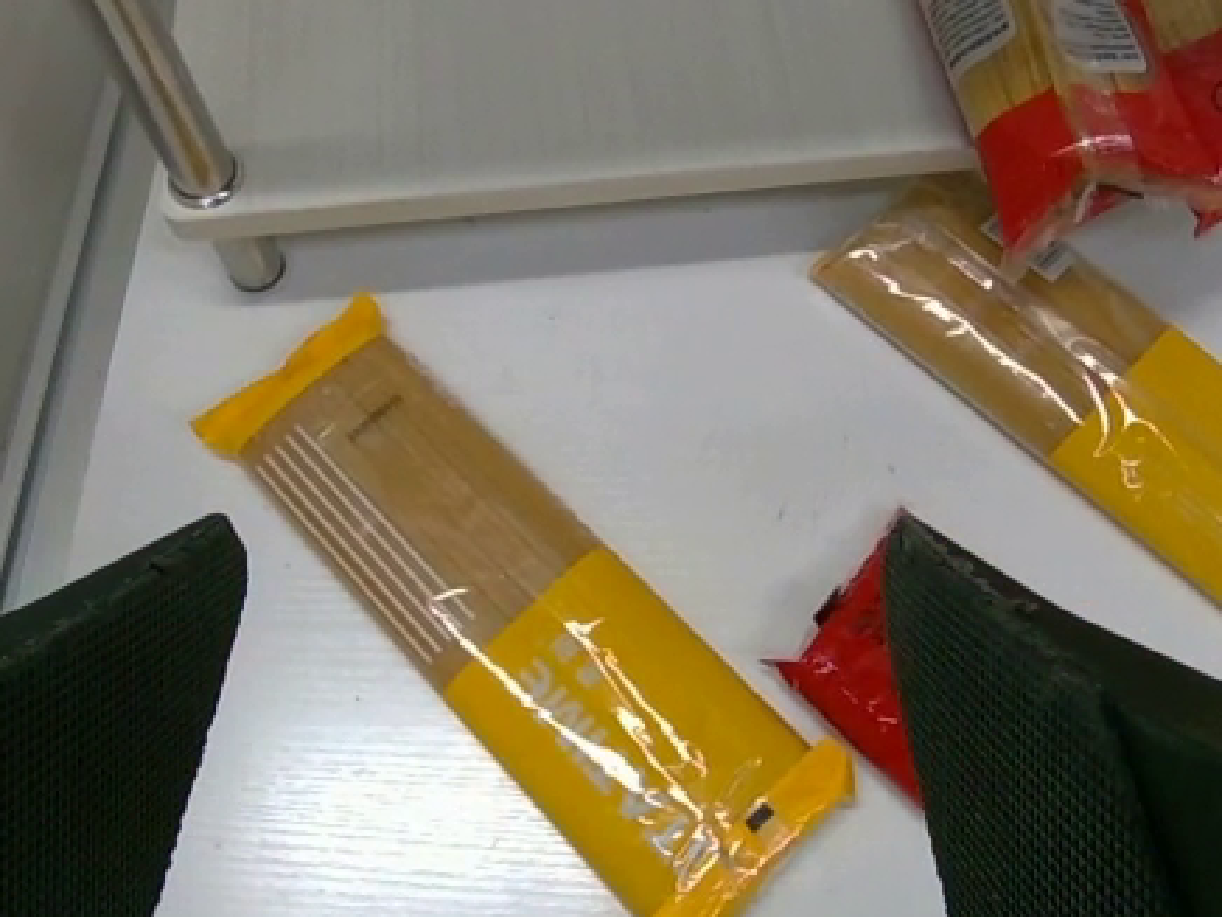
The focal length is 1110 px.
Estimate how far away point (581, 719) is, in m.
0.391
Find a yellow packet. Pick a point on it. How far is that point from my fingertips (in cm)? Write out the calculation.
Where the fingertips would meet: pixel (554, 531), depth ≈ 14.9 cm
Yellow packet: pixel (651, 755), depth ≈ 38.4 cm
Ahead = object depth - fingertip depth = 38.4 - 14.9 = 23.5 cm
Right of the fingertips ≈ 2.4 cm
Down from the fingertips ≈ 10.5 cm
Distance = √(ahead² + right² + down²) = √(23.5² + 2.4² + 10.5²) = 25.9 cm
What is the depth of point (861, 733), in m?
0.391
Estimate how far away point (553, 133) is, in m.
0.445
